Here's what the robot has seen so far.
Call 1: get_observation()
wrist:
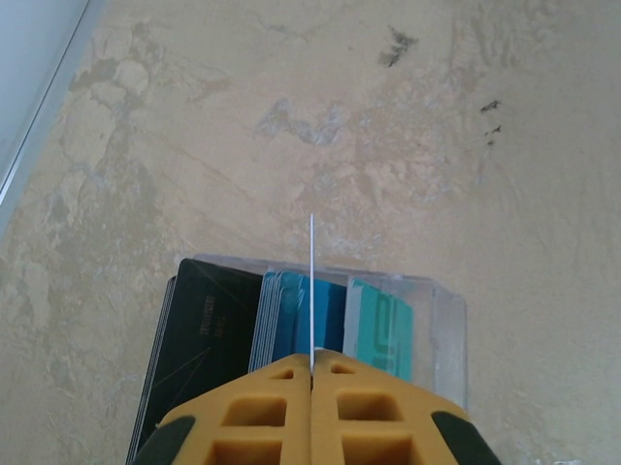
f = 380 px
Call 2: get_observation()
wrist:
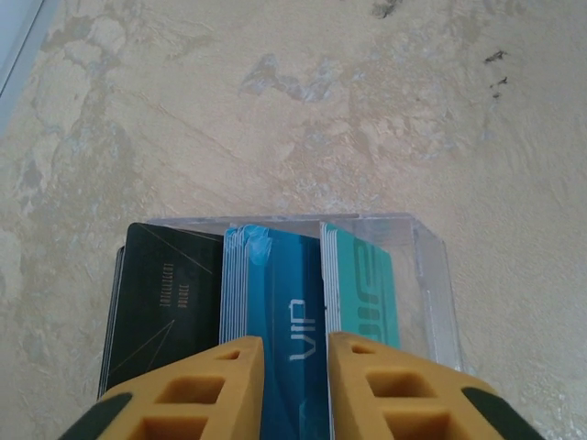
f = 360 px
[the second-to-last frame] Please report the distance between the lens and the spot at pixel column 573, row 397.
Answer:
17 centimetres.
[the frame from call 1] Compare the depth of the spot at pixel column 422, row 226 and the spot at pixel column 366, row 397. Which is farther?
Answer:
The spot at pixel column 422, row 226.
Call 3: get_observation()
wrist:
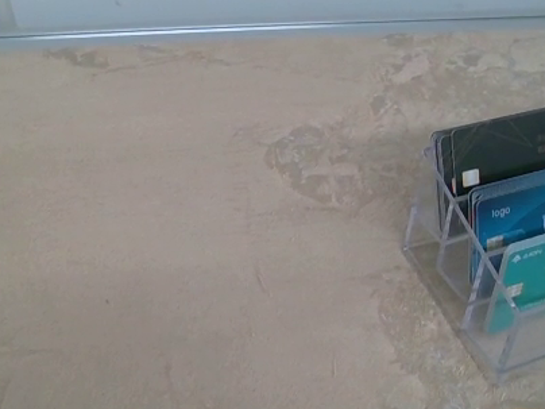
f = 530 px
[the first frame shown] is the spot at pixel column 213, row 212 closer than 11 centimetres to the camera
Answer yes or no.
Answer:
No.
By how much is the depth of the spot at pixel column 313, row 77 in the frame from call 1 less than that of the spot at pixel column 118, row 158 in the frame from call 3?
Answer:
10 centimetres.
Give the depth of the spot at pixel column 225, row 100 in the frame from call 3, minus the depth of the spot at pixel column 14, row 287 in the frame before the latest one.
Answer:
19 centimetres.
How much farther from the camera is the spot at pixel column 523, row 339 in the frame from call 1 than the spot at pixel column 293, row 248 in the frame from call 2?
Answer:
5 centimetres.
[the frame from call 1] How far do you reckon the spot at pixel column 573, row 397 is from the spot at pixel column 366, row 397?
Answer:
15 centimetres.
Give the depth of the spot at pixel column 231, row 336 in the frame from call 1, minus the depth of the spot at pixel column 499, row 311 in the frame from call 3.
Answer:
-14 centimetres.
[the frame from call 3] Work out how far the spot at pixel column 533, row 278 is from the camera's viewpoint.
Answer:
29 centimetres.
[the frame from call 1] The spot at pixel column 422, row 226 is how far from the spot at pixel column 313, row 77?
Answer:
13 centimetres.
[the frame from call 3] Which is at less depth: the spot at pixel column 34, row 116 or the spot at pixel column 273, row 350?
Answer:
The spot at pixel column 273, row 350.
